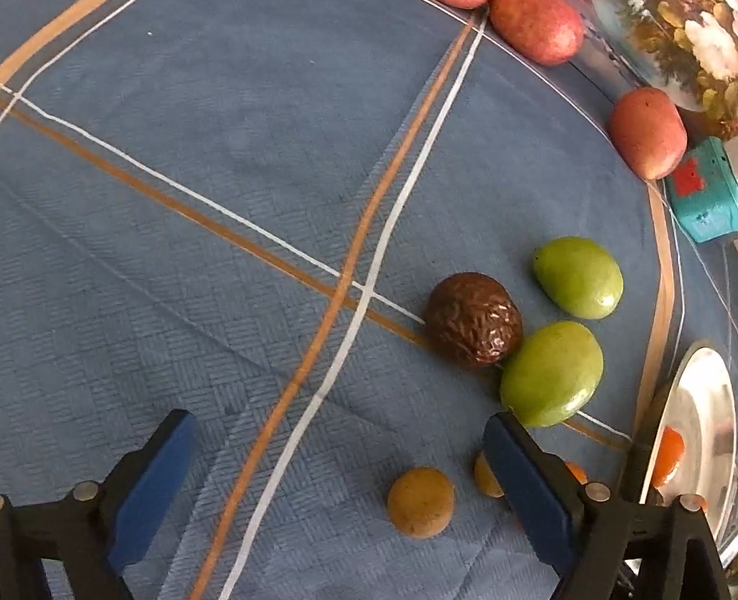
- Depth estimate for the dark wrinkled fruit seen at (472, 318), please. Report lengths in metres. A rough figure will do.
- Looks like 0.12 m.
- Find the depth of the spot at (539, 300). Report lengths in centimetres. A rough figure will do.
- It's roughly 17 cm from the lens.
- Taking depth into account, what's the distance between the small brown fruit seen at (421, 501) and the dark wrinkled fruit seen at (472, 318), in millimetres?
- Around 64 mm.
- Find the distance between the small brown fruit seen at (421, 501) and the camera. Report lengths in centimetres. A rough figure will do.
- I'd say 11 cm.
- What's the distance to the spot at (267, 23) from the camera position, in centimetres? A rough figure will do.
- 15 cm or so.
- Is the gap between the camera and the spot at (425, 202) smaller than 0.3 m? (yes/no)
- Yes
